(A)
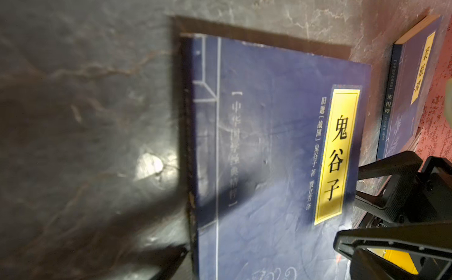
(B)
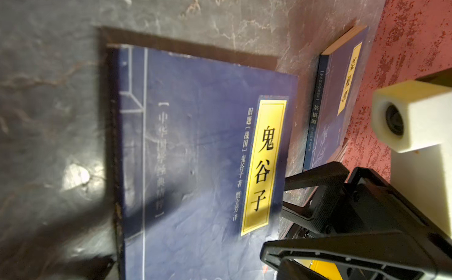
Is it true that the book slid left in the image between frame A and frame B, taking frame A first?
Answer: Yes
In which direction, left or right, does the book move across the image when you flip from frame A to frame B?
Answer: Left
